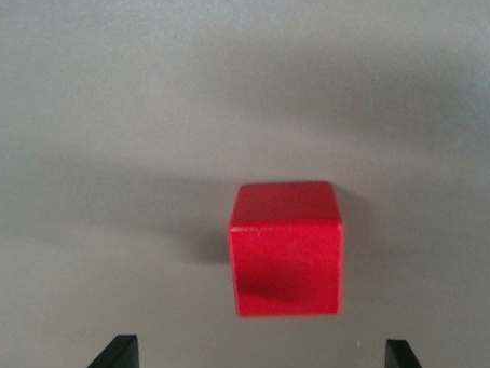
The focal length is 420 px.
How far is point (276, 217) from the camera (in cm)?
18.6
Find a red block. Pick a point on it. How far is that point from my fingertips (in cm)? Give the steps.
Where the fingertips would meet: at (261, 364), depth: about 16.4 cm
Red block: at (286, 250), depth: about 18.4 cm
Ahead = object depth - fingertip depth = 18.4 - 16.4 = 2.0 cm
Right of the fingertips: about 1.0 cm
Down from the fingertips: about -4.3 cm
Distance = sqrt(ahead^2 + right^2 + down^2) = sqrt(2.0^2 + 1.0^2 + (-4.3)^2) = 4.8 cm
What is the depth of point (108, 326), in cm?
26.3
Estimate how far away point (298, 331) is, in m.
0.263
